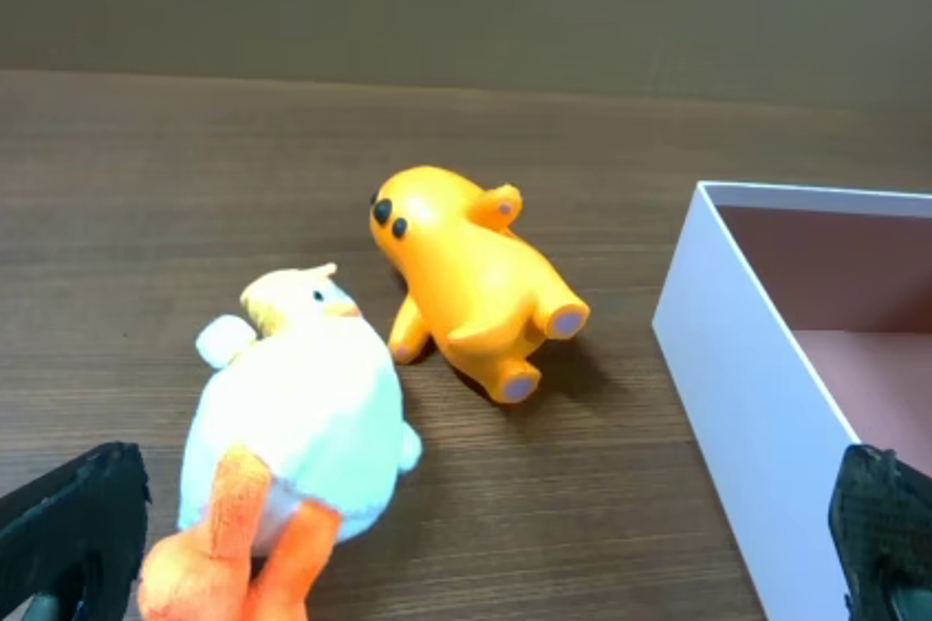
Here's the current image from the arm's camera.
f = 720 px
> How far are the fingers' ends from the orange duck toy located at (x=472, y=278)? A rough figure will do.
Roughly 22 cm
